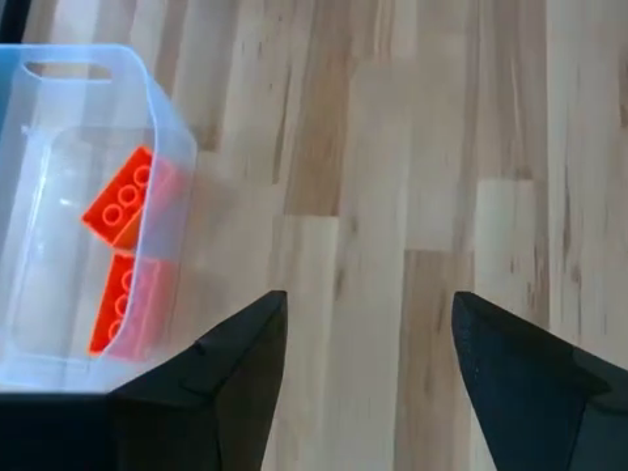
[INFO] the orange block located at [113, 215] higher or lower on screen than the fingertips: Higher
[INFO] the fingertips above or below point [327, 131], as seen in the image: Below
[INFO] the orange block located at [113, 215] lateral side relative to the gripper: Left
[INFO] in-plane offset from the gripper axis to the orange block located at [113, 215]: Left by 15.9 cm, down by 2.4 cm
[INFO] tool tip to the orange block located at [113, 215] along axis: 16.9 cm
